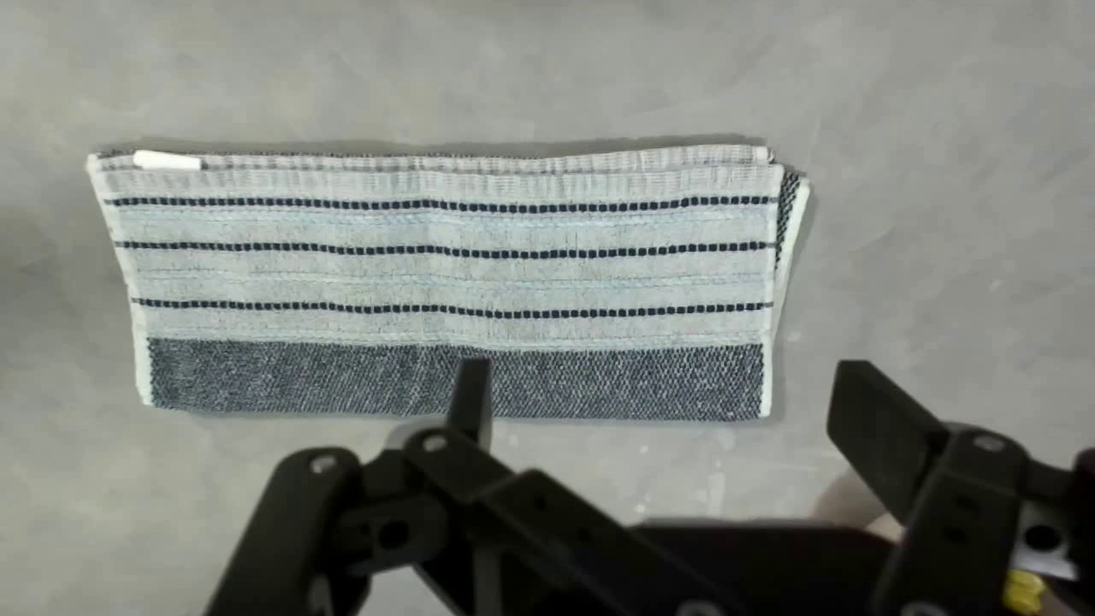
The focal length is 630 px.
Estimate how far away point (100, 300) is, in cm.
42.2
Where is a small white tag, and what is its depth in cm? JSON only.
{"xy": [167, 161], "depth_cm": 37.5}
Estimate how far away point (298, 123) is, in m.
0.37
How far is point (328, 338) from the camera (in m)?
0.41
